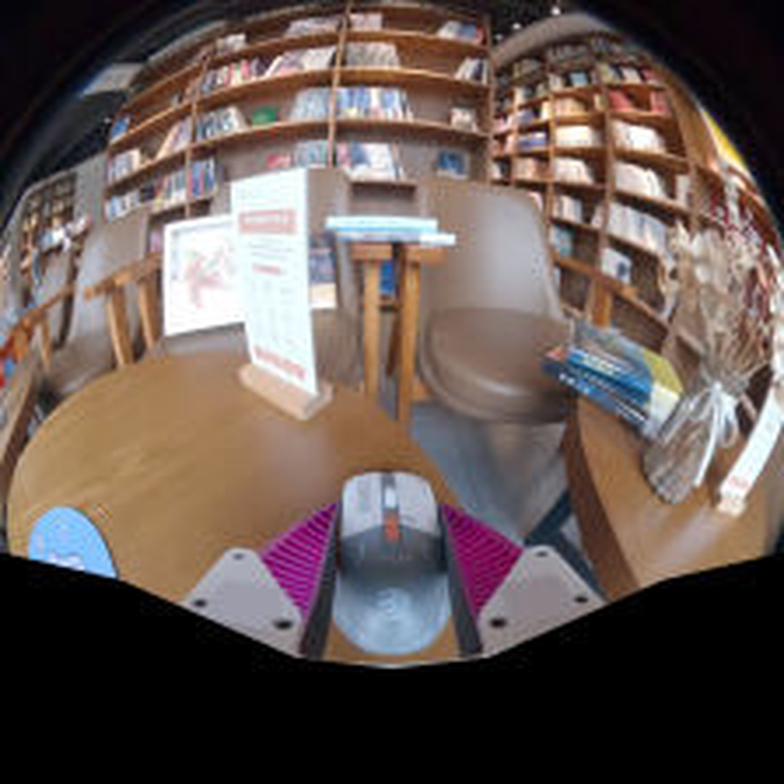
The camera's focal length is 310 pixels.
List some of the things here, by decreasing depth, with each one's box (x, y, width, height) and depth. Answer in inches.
- book: [550, 224, 24, 32], 85.1 in
- book: [438, 150, 28, 28], 54.3 in
- book: [266, 154, 28, 18], 53.5 in
- brown leather chair: [416, 175, 158, 249], 32.1 in
- book: [308, 231, 28, 81], 28.7 in
- brown leather chair: [147, 168, 213, 217], 25.2 in
- framed floral picture: [161, 214, 84, 122], 23.5 in
- book: [326, 214, 112, 17], 20.6 in
- small wooden side table: [354, 242, 90, 188], 19.8 in
- book: [542, 354, 120, 84], 14.0 in
- book: [567, 318, 115, 88], 13.4 in
- white menu sign: [231, 168, 87, 228], 7.9 in

